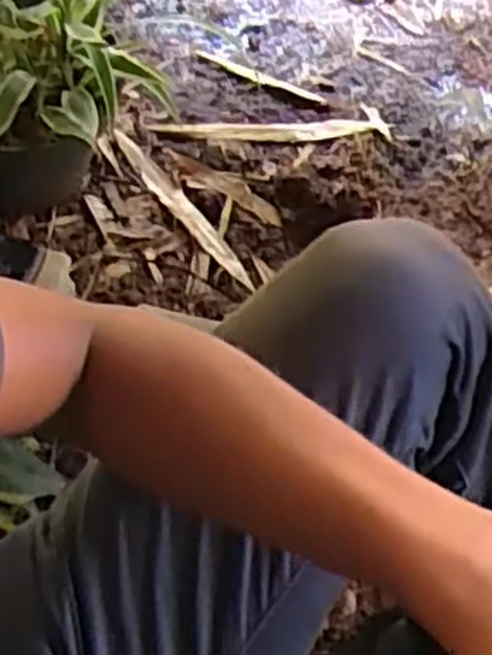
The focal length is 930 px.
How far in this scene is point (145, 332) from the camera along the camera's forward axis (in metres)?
0.450

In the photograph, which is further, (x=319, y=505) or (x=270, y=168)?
(x=270, y=168)

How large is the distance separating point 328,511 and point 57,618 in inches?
7.80

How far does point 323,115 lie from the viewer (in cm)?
114.2

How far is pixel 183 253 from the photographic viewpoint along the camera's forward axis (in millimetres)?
1040

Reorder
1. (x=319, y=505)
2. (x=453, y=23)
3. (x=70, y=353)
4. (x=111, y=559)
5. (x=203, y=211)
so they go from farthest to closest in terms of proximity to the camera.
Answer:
(x=453, y=23) > (x=203, y=211) > (x=111, y=559) > (x=70, y=353) > (x=319, y=505)

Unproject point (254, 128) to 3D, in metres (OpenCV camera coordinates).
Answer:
(0.010, -0.245, 1.128)

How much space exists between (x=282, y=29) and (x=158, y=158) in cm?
29.1

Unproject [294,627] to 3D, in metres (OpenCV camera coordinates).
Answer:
(0.025, 0.158, 0.512)

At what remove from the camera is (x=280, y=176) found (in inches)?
43.06

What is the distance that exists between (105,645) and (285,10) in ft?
3.169

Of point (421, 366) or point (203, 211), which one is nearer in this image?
point (421, 366)

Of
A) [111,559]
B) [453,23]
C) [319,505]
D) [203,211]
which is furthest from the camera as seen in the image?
[453,23]

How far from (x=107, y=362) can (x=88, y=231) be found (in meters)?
0.618

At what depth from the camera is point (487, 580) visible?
0.312 metres

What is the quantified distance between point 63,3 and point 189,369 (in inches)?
20.79

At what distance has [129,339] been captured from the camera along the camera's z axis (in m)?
0.446

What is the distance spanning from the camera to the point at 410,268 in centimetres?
46.1

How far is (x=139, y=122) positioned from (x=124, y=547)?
720 mm

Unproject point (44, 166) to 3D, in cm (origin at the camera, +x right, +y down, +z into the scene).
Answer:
(-22.4, -17.9, 102.3)

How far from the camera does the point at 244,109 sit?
1142 millimetres

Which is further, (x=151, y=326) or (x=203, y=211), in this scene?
(x=203, y=211)

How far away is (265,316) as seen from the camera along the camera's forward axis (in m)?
0.483
